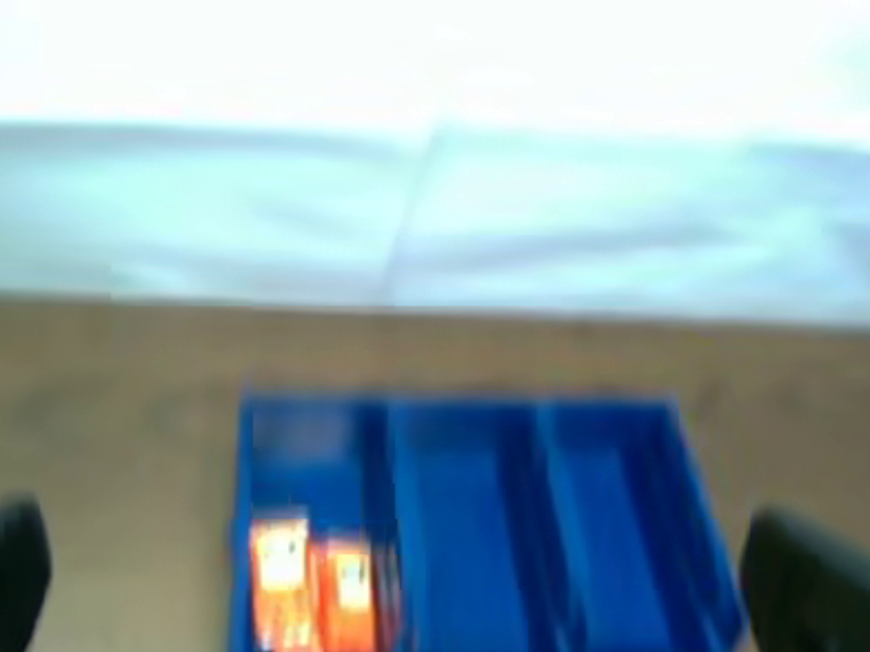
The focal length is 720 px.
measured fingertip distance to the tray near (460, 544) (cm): 42.1
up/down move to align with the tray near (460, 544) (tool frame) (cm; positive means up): -30.5
